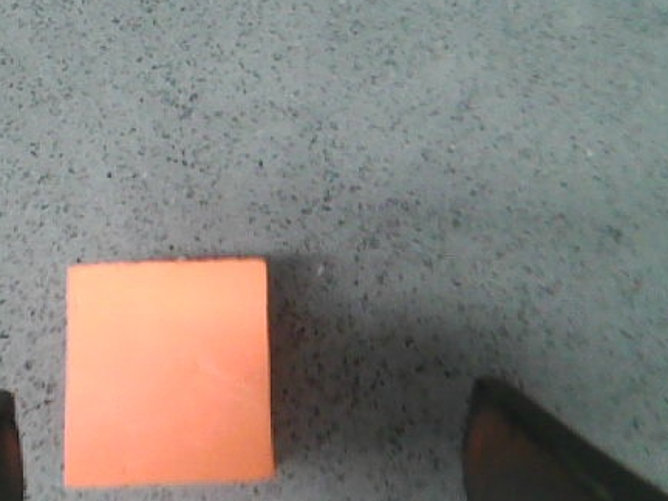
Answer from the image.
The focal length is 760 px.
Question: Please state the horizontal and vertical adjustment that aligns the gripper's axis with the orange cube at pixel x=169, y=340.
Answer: Left 25 millimeters / down 36 millimeters

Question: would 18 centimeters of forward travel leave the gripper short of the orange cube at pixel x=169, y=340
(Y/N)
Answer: N

